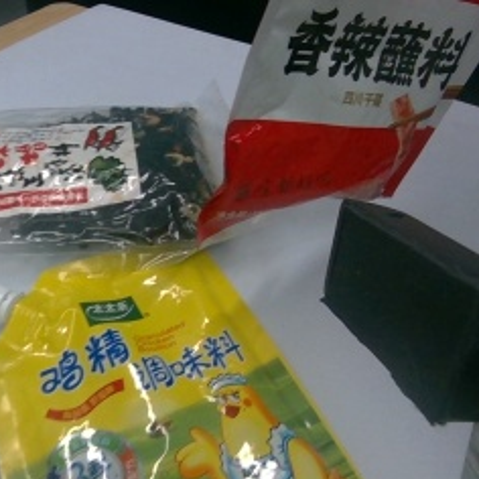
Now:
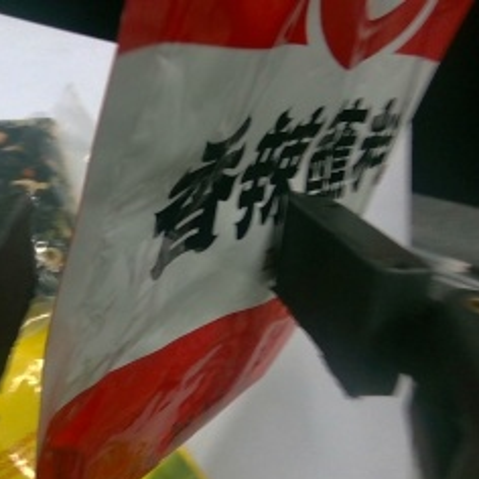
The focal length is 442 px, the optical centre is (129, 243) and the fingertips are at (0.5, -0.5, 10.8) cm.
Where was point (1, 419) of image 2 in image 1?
[150, 316]
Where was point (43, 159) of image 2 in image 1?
[189, 139]
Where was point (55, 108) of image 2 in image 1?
[199, 100]
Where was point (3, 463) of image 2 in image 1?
[153, 341]
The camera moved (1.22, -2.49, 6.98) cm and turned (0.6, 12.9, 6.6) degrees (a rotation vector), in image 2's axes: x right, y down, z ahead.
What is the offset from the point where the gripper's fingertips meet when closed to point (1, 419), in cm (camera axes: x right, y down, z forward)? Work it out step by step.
Match in image 1: (150, 316)
Lens distortion: small
Without the rotation = (150, 316) rotated by (-0.6, -12.9, -6.6) degrees = (59, 325)
Shift in y = 325 − 419 = -94 px
Pixels from centre = 325 − 243 = 82 px
Depth = (focal length × move down − pixels from centre × move ahead) / shift = (442 × (-2.49) − 82 × 6.98) / (-94) = (-1100.58 − 572.36) / (-94) = -1672.94 / (-94) = 17.8 cm
Right of the camera = (x − centre x) × depth / focal length = (1 − 129) × 17.8 / 442 = -5.2 cm
Down from the camera = (y − centre y) × depth / focal length = (419 − 243) × 17.8 / 442 = 7.1 cm
Offset = (right, down, depth) − fingertips = (-5.2, 7.1, 17.8) − (0.5, -0.5, 10.8) = (-5.7, 7.6, 7.0) cm
Would the fingertips close on that exact spot? no
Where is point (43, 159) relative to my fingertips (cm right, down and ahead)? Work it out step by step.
Match in image 1: (189, 139)
Lens distortion: small
Without the rotation = (189, 139) rotated by (-0.6, -12.9, -6.6) degrees = (77, 144)
Shift in x = 77 − 43 = 34 px
Pixels from centre = 77 − 129 = -52 px
Depth = (focal length × move right − pixels from centre × move ahead) / shift = (442 × 1.22 − (-52) × 6.98) / 34 = (539.24 − (-362.96)) / 34 = 902.2 / 34 = 26.5 cm
Right of the camera = (x − centre x) × depth / focal length = (43 − 129) × 26.5 / 442 = -5.2 cm
Down from the camera = (y − centre y) × depth / focal length = (159 − 243) × 26.5 / 442 = -5.0 cm
Offset = (right, down, depth) − fingertips = (-5.2, -5.0, 26.5) − (0.5, -0.5, 10.8) = (-5.7, -4.5, 15.7) cm
Would the fingertips close on that exact spot? no
